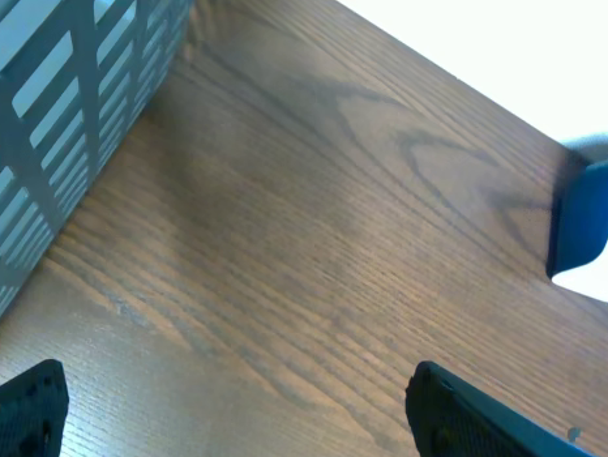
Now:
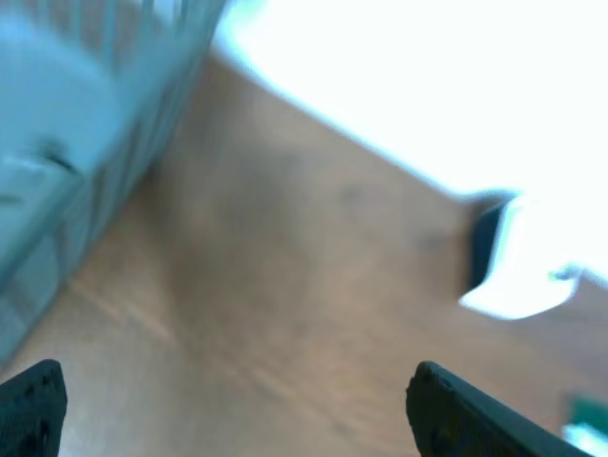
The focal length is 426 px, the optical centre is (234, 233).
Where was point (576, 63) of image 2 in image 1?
out of view
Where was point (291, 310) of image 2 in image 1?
[329, 294]
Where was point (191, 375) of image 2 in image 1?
[202, 377]
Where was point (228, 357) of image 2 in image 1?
[249, 354]
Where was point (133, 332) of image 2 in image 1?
[130, 325]
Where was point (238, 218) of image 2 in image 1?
[262, 178]
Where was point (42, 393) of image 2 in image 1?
on the gripper
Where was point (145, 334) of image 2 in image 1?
[145, 328]
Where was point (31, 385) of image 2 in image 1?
on the gripper
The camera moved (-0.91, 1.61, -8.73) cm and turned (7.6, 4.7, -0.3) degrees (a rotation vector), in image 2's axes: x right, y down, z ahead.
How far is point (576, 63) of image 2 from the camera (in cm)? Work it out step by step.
Match in image 1: out of view, so can't triangulate
Estimated depth ~ 38.5 cm
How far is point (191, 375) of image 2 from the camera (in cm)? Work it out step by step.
Match in image 1: (202, 377)
Lens distortion: small
Corrected for the turn = (202, 377) rotated by (-7.6, -4.7, 0.3) degrees = (163, 445)
Shift in y = 445 - 375 = 70 px
Pixels from centre = 445 - 233 = 212 px
Depth = (focal length * move down - pixels from centre * move ahead) / shift = (426 * 1.61 - 212 * (-8.73)) / 70 = (685.86 - (-1850.76)) / 70 = 2536.62 / 70 = 36.2 cm
